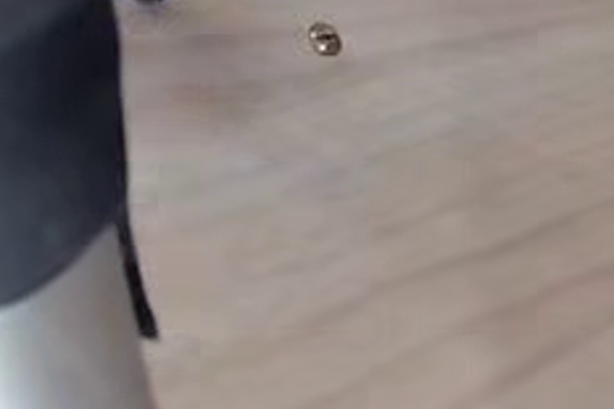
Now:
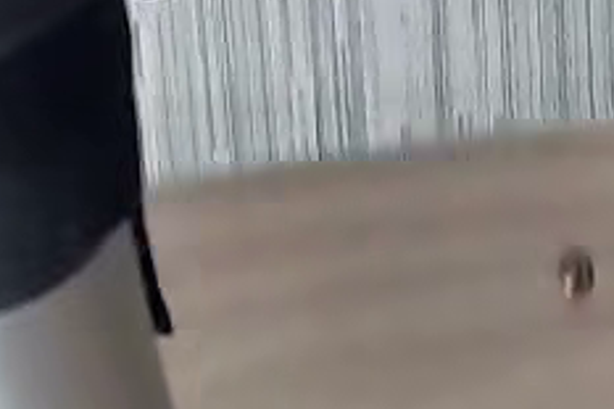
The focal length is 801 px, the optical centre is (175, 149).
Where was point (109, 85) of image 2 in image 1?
on the gripper
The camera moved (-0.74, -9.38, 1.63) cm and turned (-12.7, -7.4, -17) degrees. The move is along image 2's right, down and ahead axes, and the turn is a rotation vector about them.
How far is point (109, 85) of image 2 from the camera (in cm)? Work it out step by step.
Same point in image 1: it moves with the camera, so can't triangulate
Depth ≈ 6.0 cm
